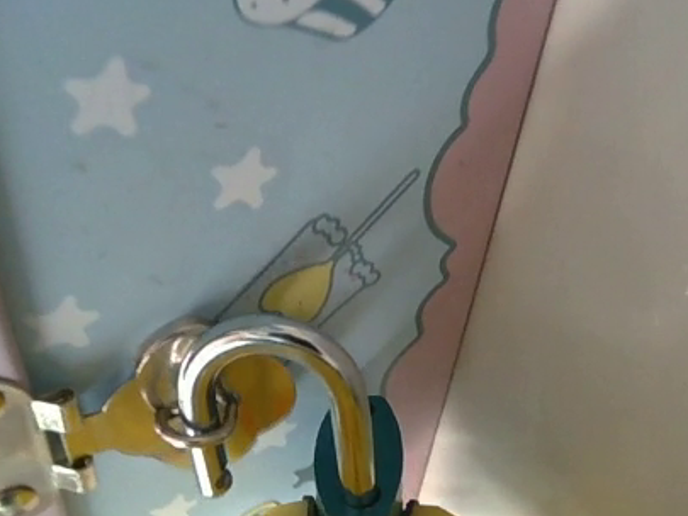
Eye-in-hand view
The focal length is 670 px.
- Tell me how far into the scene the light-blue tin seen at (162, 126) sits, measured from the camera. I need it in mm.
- 66mm
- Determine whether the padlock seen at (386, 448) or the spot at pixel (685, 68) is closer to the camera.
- the spot at pixel (685, 68)
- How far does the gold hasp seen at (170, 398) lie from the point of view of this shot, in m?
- 0.080m
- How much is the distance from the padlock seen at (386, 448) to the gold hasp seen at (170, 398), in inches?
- 1.1in
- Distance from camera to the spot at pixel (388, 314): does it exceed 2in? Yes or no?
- yes
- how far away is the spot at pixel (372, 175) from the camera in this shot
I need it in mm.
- 79mm
